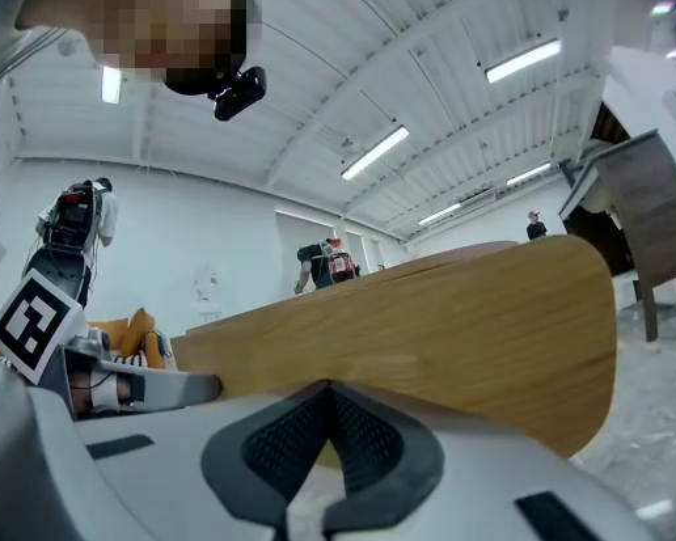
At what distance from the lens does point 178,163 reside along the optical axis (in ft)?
6.93

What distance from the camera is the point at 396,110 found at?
2.29 meters

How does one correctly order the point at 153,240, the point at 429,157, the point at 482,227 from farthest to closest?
the point at 482,227 → the point at 429,157 → the point at 153,240

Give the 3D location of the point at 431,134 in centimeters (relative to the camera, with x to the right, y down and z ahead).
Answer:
(151.1, -223.1, 274.9)

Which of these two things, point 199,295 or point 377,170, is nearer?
point 199,295

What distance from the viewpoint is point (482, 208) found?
4.54 meters

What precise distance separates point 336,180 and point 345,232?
4.184ft

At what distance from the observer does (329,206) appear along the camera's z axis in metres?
4.08

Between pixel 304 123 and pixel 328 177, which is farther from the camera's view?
pixel 328 177

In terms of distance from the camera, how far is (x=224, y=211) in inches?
101.18

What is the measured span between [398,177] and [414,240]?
8.604ft

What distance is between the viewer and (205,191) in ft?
7.98

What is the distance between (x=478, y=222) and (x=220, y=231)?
5796mm

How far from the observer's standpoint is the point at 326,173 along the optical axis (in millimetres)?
3311

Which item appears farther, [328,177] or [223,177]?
[328,177]

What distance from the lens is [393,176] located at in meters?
3.54

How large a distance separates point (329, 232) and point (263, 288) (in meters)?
2.09

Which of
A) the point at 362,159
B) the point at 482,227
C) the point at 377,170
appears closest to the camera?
the point at 362,159

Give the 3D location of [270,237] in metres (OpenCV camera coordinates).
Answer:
(-1.053, -0.522, 3.008)

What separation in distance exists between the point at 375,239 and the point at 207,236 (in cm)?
414.8

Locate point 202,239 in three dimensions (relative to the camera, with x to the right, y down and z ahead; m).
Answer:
(-1.715, -0.424, 2.225)

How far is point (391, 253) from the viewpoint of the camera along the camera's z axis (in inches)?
217.92

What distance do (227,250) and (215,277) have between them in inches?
22.12
